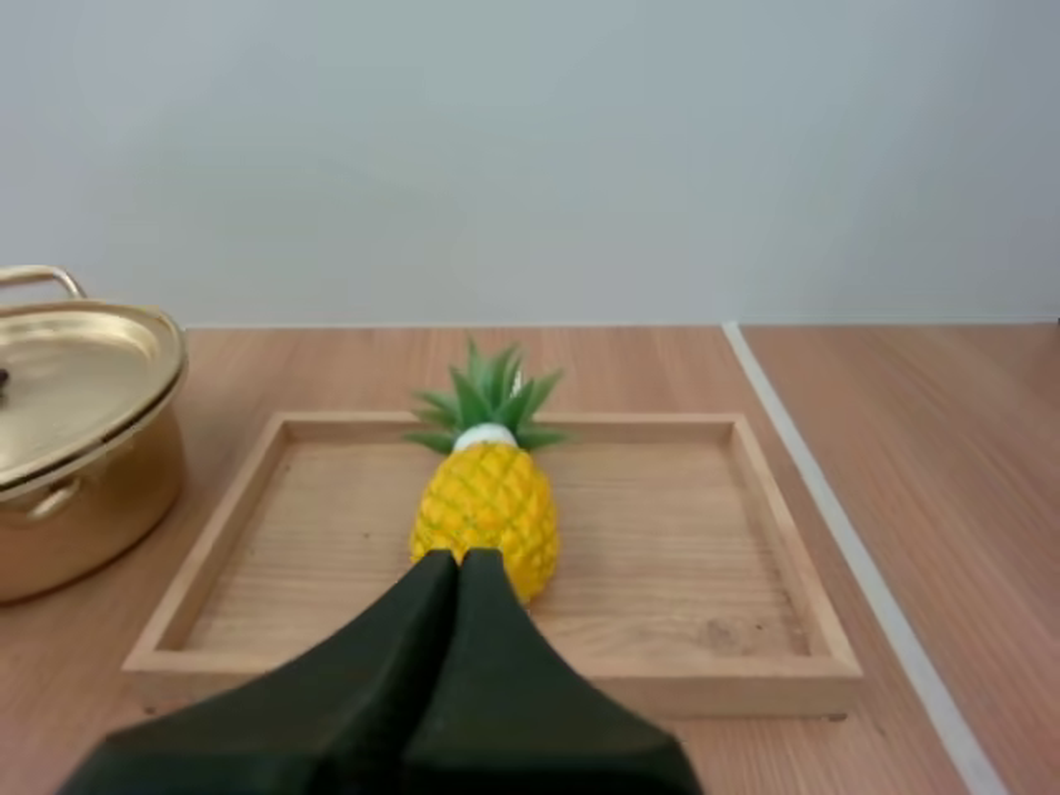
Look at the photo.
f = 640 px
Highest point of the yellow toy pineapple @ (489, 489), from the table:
70 mm
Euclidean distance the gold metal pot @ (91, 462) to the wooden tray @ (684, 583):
248 mm
